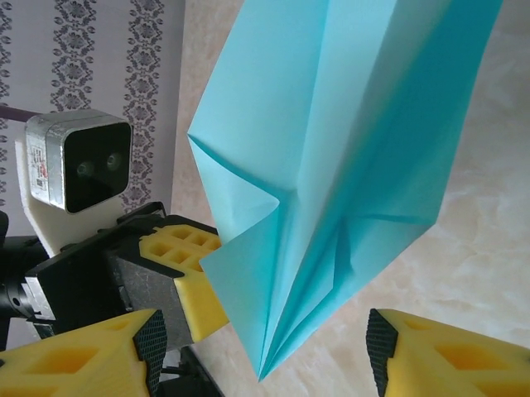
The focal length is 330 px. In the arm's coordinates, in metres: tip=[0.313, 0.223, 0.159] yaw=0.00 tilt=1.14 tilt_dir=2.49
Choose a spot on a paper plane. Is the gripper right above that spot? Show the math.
Paper plane: at (339, 157)
Where the gripper would land: (511, 288)
Error right in the picture ≈ 0.003 m
Error up in the picture ≈ 0.052 m
Picture right, in the arm's axes = (cos(yaw), sin(yaw)) = (cos(0.00), sin(0.00)) = (1.000, 0.000)
Picture up, in the arm's axes = (-sin(yaw), cos(yaw)) = (0.000, 1.000)
Move = error right * picture right + error up * picture up = 0.003 * (1.000, 0.000) + 0.052 * (0.000, 1.000) = (0.003, 0.052) m
Target = tip + move = (0.313, 0.223) + (0.003, 0.052) = (0.316, 0.275) m
Distance to move = sqrt(0.003^2 + 0.052^2) = 0.052 m
Lined up (within 0.02 m)? 0.052 >= 0.02, so no
